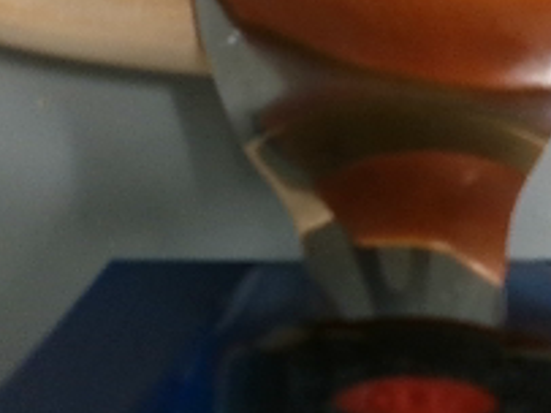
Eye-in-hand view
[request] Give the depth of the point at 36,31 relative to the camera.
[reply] Roughly 9.1 centimeters.
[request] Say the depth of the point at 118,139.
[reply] Its depth is about 10.2 centimeters.
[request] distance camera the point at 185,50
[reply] About 9.1 centimeters from the camera.
